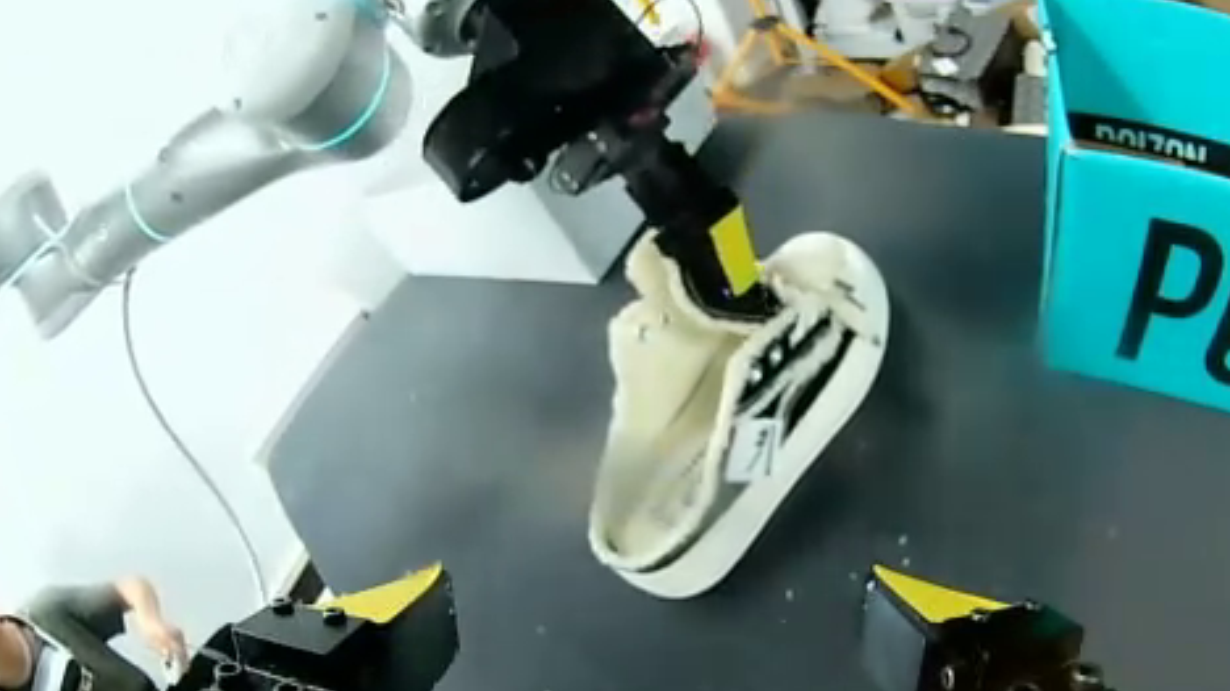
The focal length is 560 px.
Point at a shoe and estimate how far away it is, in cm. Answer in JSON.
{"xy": [726, 419], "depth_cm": 26.0}
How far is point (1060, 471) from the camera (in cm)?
24.7
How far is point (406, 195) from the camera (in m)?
0.550
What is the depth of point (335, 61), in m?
0.217
